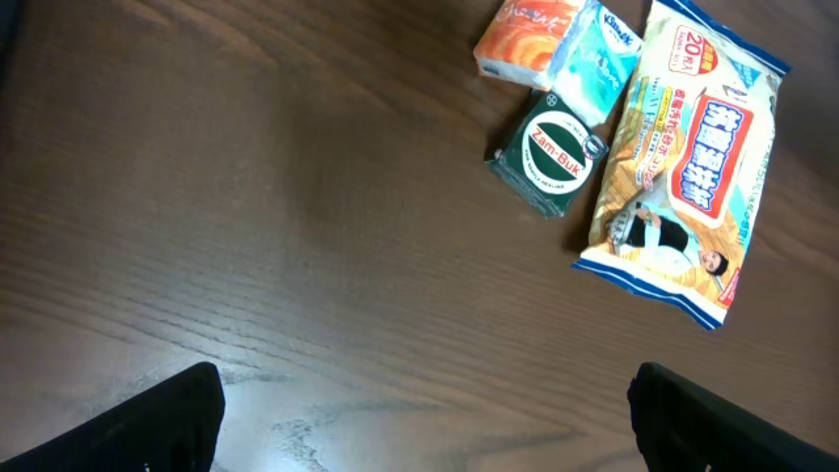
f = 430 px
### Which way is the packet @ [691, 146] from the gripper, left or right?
Right

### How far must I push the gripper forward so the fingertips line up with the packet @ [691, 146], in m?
0.231 m

